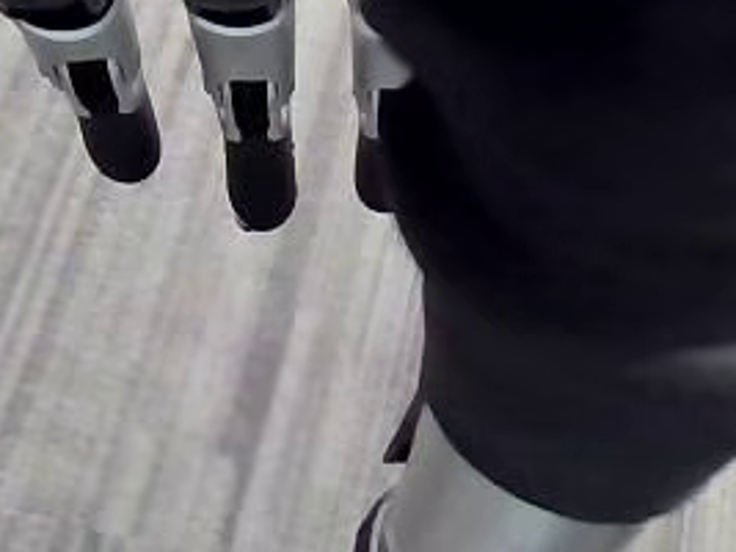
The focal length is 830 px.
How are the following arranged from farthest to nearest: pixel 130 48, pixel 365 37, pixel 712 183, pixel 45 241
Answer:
pixel 45 241
pixel 130 48
pixel 365 37
pixel 712 183

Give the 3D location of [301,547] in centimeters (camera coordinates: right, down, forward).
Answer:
(-5.6, 23.2, 69.7)

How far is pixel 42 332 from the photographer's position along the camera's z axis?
61.5 cm

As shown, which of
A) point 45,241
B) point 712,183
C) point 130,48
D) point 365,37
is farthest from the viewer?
point 45,241

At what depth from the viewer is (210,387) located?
26.63 inches

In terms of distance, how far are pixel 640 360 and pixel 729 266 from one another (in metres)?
0.017

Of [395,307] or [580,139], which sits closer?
[580,139]

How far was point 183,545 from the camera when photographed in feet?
2.104

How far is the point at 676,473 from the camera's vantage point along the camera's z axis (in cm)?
11.2

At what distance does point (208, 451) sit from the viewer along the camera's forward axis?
0.666m

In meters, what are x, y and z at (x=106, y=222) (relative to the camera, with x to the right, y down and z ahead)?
(-0.206, -0.041, 0.655)

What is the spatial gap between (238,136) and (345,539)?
0.588 m

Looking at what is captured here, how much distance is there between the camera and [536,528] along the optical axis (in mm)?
135

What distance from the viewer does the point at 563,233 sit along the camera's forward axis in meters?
0.075

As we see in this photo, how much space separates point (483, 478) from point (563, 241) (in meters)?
0.065

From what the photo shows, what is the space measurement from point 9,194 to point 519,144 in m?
0.621

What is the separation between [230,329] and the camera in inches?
27.35

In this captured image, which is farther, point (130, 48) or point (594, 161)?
point (130, 48)

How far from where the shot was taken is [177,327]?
2.200 feet

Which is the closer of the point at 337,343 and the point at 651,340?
the point at 651,340

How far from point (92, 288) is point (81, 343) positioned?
0.044m

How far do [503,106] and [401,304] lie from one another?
2.383ft

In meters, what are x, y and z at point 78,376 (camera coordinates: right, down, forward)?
(-0.218, 0.077, 0.622)
